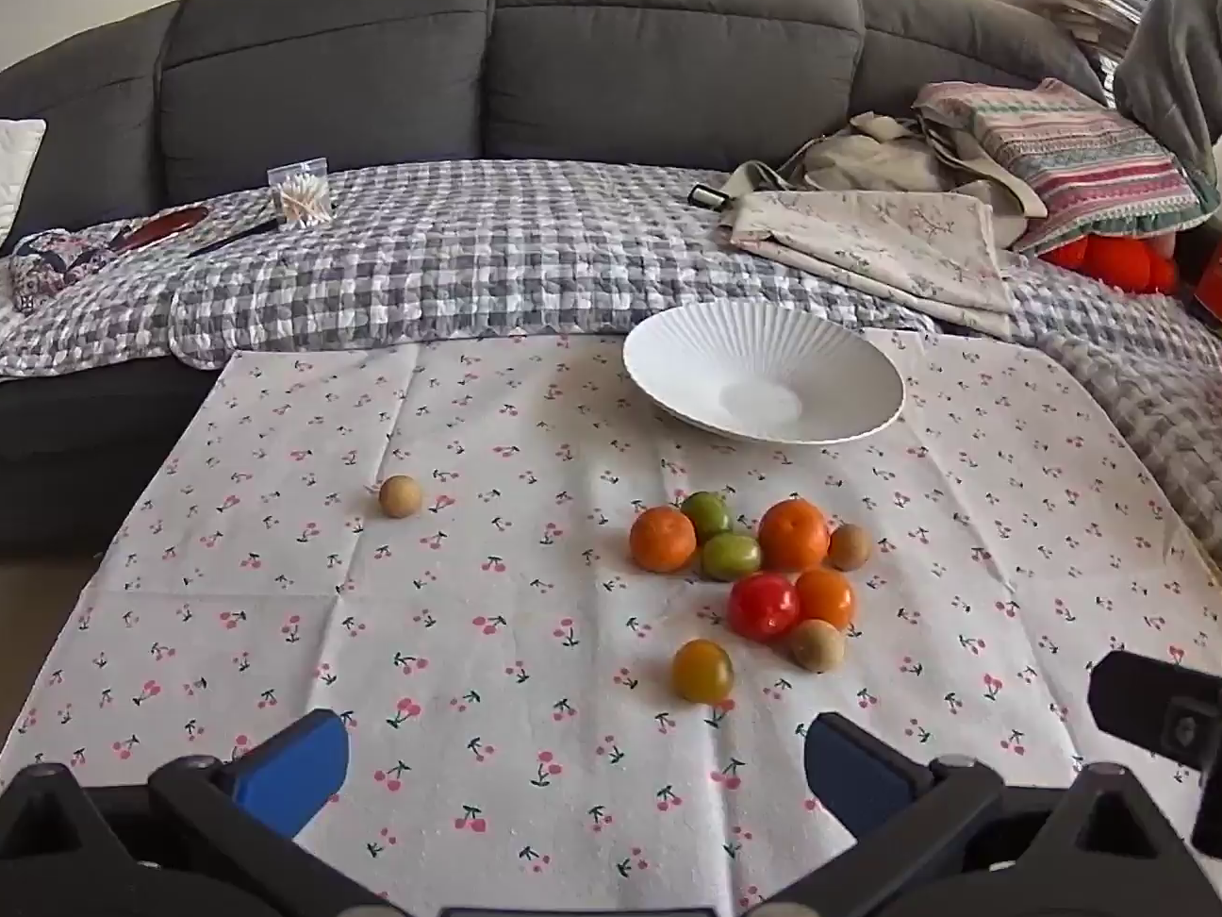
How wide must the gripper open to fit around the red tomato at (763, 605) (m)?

0.039 m

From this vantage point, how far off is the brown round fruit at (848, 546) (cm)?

38.7 cm

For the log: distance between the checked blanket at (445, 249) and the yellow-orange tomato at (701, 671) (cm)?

48.5 cm

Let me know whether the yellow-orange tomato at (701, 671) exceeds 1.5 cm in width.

yes

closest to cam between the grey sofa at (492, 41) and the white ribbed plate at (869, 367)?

the white ribbed plate

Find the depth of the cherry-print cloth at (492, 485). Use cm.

46.4 cm

